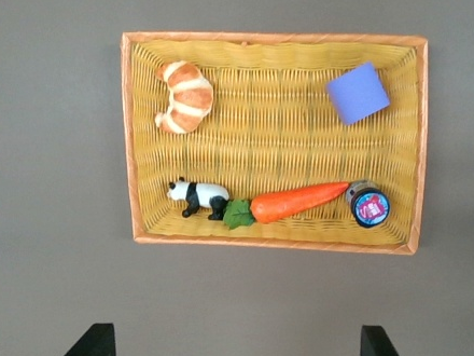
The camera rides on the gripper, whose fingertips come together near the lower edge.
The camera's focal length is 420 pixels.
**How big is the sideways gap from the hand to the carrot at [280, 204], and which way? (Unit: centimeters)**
3.3 centimeters right.

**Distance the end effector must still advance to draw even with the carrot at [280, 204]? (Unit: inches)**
Roughly 17.2 inches.

